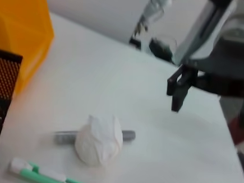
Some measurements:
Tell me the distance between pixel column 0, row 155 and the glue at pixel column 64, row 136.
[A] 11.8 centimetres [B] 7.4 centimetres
[B] 7.4 centimetres
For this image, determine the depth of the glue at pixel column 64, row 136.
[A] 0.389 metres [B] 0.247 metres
[A] 0.389 metres
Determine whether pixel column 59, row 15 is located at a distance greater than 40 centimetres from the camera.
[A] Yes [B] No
[A] Yes
